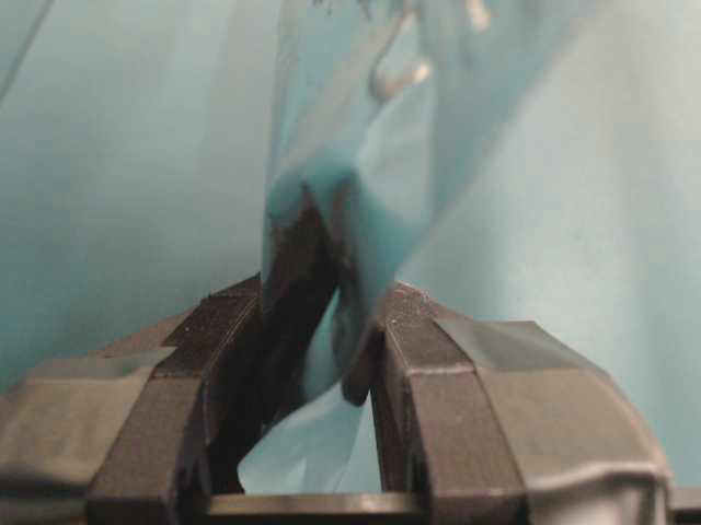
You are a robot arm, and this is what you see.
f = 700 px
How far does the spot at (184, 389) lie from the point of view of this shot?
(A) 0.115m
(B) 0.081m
B

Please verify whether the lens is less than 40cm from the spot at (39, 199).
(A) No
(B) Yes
B

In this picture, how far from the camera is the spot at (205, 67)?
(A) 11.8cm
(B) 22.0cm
B

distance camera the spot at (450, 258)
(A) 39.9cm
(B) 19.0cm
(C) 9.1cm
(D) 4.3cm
B

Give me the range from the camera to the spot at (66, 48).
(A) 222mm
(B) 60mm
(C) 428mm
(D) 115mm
A

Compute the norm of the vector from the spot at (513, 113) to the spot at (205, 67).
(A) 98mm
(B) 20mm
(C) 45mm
A

